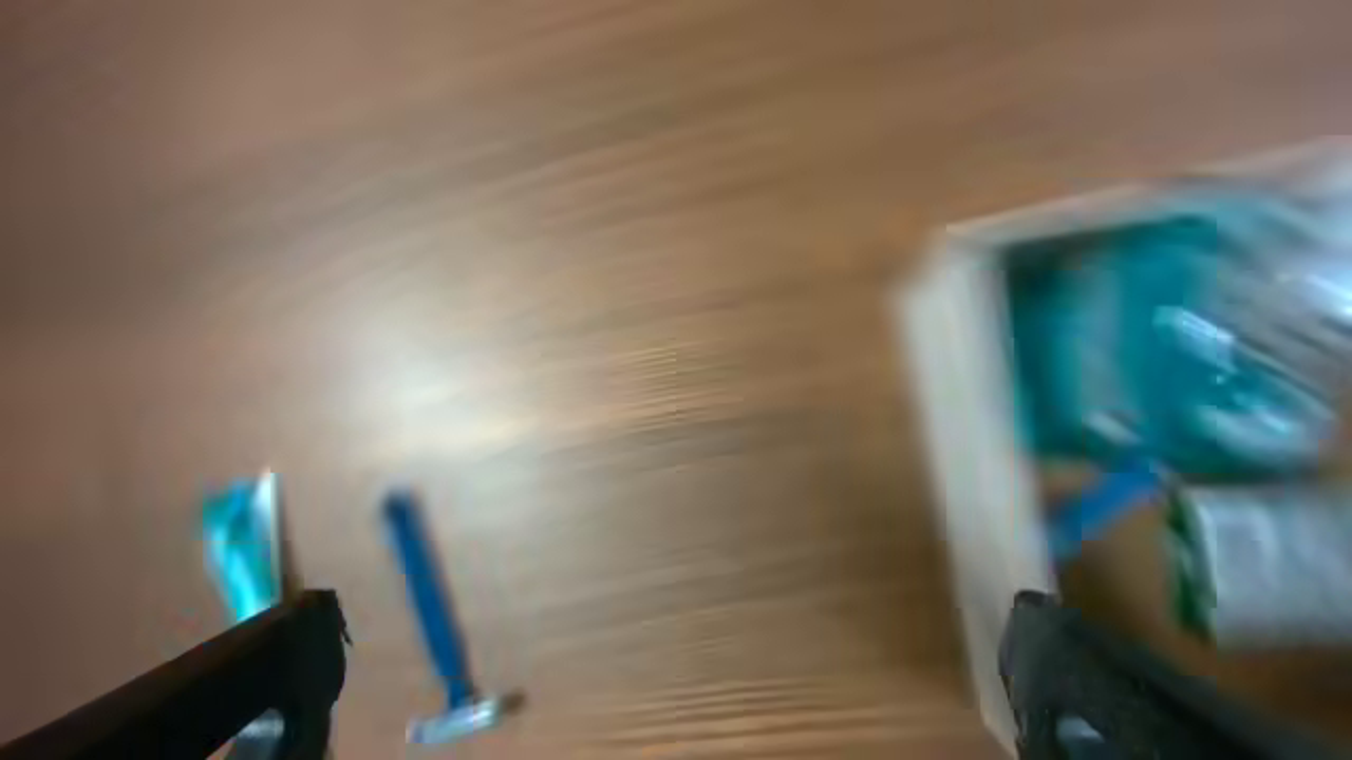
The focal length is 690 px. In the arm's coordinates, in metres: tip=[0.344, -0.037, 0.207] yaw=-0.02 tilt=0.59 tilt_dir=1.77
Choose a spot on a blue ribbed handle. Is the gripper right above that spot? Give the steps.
Blue ribbed handle: pixel (406, 524)
Where the gripper would land: (742, 514)
Offset right in the picture ≈ -0.163 m
Offset up in the picture ≈ -0.009 m
Picture right, in the arm's axes = (cos(yaw), sin(yaw)) = (cos(-0.02), sin(-0.02)) = (1.000, -0.020)
Picture up, in the arm's axes = (-sin(yaw), cos(yaw)) = (0.020, 1.000)
Move = offset right * picture right + offset up * picture up = -0.163 * (1.000, -0.020) + (-0.009) * (0.020, 1.000) = (-0.163, -0.006) m
Target = tip + move = (0.344, -0.037) + (-0.163, -0.006) = (0.181, -0.043) m
Distance to move = sqrt((-0.163)^2 + (-0.006)^2) = 0.163 m
Lined up (within 0.02 m)? 0.163 >= 0.02, so no
